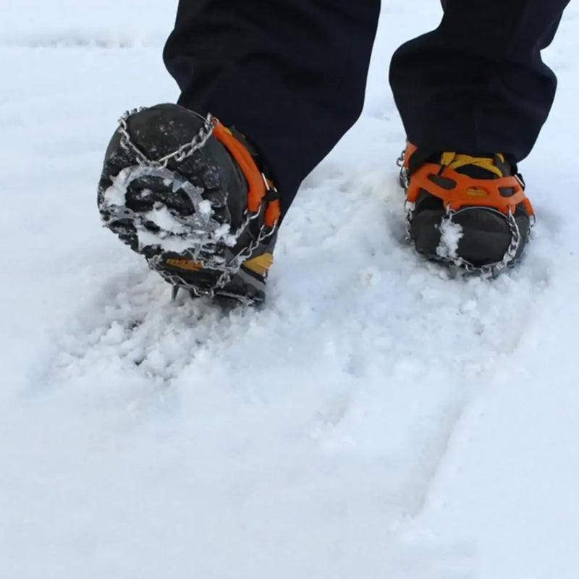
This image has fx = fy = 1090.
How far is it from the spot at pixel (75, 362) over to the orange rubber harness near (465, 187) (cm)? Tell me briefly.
approx 38.4cm
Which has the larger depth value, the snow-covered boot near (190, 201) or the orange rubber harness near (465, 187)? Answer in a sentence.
The orange rubber harness is the more distant one.
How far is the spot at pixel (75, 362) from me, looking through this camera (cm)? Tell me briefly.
Somewhere near 87.6cm.
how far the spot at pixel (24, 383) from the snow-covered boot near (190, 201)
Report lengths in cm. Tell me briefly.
~20.0cm
